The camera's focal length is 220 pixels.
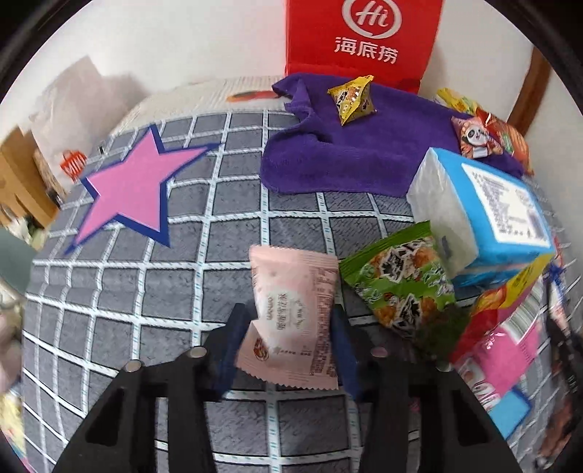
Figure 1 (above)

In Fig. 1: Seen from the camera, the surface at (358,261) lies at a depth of 130 millimetres.
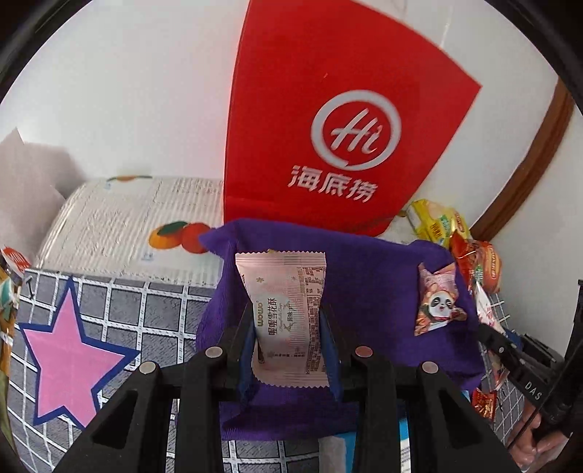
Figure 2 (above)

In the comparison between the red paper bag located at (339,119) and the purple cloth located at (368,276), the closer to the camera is the red paper bag.
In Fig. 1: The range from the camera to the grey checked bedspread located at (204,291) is 126 millimetres.
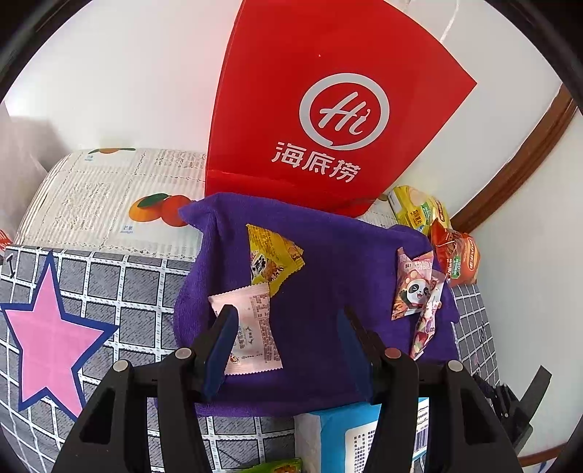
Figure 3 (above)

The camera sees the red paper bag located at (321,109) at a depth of 163 millimetres.
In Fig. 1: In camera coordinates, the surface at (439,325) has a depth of 83 millimetres.
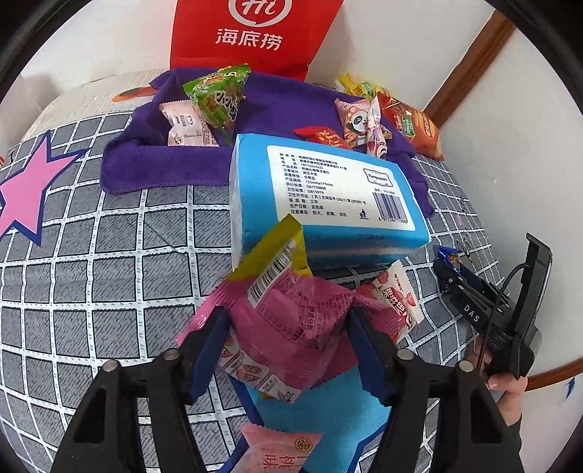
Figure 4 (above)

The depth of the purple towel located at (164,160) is 144 millimetres.
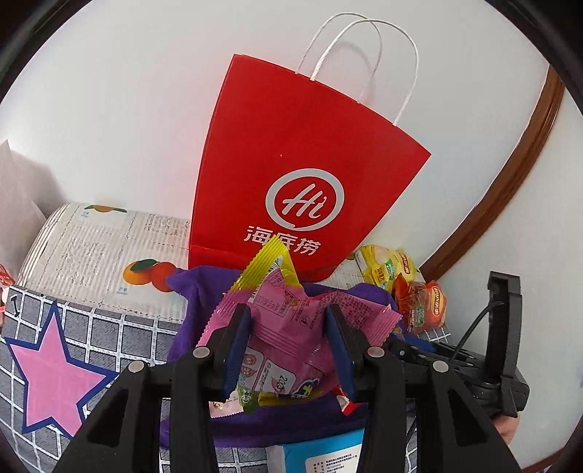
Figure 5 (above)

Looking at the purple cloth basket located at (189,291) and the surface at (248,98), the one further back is the purple cloth basket located at (189,291).
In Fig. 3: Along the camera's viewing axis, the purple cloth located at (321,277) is 253 millimetres out.
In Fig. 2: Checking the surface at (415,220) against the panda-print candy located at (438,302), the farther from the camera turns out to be the surface at (415,220).
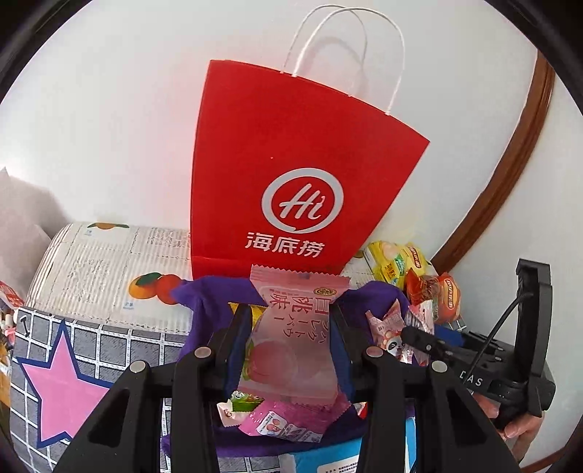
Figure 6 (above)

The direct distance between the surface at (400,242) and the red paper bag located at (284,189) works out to 427 millimetres.
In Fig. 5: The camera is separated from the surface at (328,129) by 169 millimetres.
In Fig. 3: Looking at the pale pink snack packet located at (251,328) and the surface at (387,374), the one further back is the pale pink snack packet located at (251,328).
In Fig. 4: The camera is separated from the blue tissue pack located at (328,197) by 135 millimetres.
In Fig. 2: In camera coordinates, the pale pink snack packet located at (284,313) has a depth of 108 millimetres.
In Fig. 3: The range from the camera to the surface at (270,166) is 222 millimetres.
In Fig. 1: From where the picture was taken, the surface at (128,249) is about 137 millimetres away.
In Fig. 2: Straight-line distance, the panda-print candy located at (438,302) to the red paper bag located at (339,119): 238 millimetres.
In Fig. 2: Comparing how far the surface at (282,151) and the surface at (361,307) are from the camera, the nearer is the surface at (282,151).
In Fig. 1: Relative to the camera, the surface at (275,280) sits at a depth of 106 millimetres.
